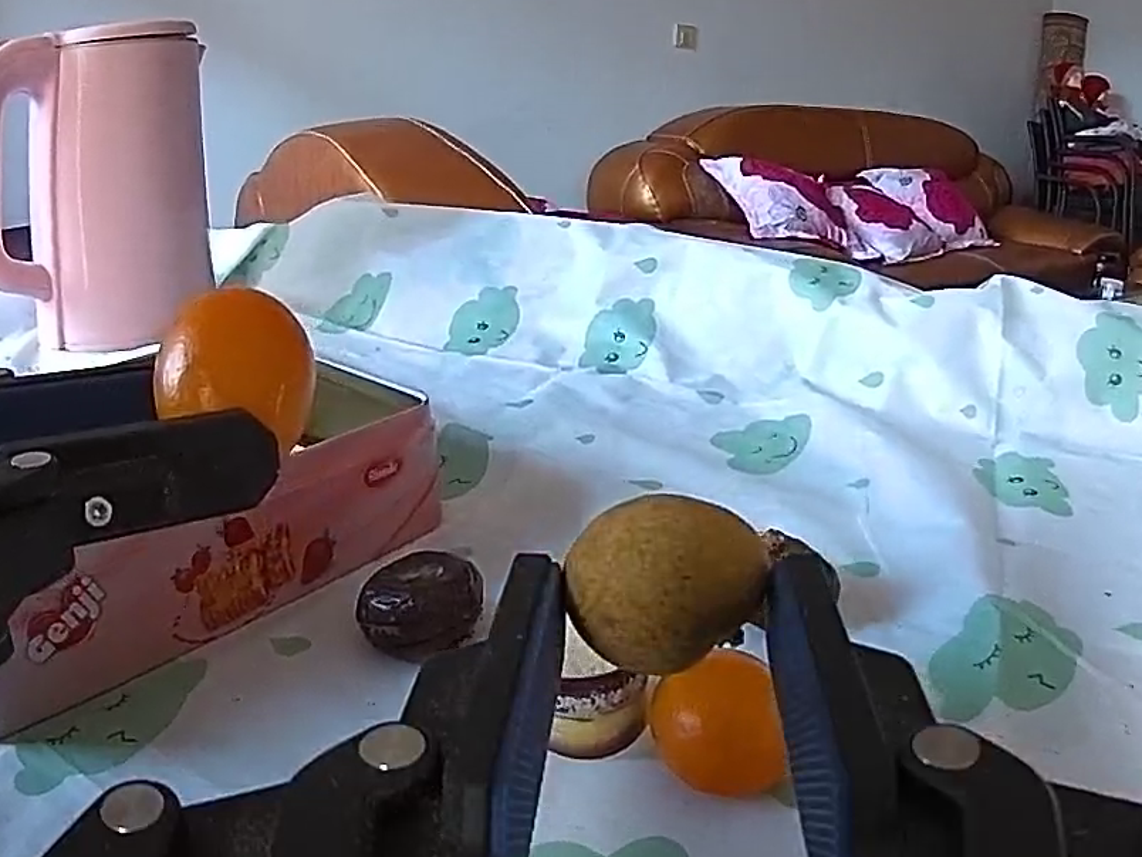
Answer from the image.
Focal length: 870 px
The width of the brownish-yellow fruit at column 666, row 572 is 3 centimeters.
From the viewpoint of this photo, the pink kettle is 49 centimeters away.
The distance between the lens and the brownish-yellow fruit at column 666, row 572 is 11 centimeters.
